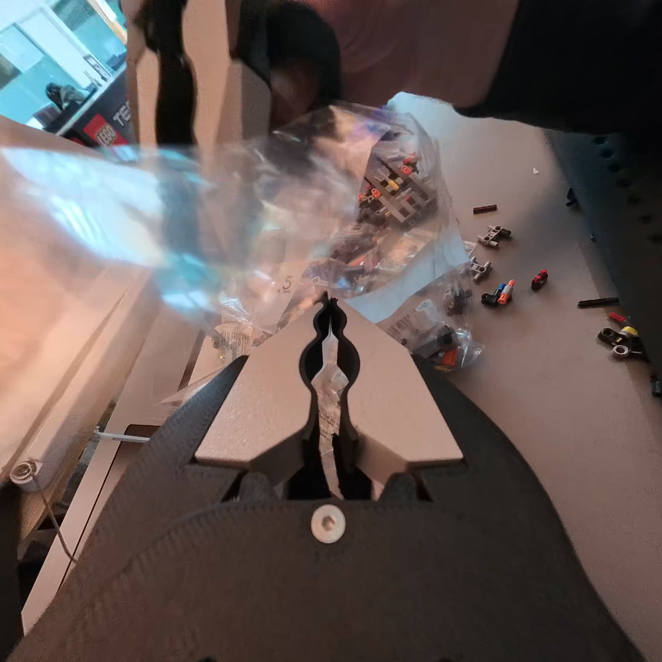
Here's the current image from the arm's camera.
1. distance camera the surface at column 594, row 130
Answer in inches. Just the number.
8.7
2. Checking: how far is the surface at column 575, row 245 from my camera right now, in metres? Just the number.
0.260
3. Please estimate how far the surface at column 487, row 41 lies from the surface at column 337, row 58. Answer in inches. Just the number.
4.6
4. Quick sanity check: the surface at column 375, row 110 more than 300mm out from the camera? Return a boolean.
False
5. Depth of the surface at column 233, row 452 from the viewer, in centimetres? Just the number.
6.5
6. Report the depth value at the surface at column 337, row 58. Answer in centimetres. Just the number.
11.8
